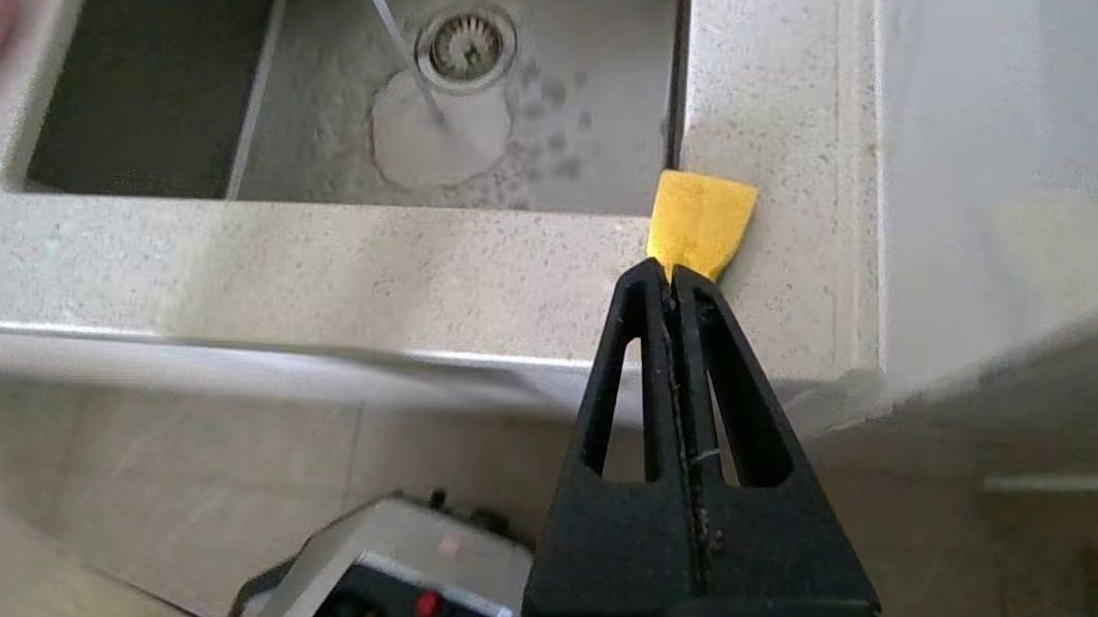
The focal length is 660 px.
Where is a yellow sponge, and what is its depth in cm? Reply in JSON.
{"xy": [699, 223], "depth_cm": 42.2}
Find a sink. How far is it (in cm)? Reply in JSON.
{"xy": [151, 75], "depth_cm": 62.8}
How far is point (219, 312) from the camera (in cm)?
46.2
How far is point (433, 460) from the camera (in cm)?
133.3
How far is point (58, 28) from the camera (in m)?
0.534
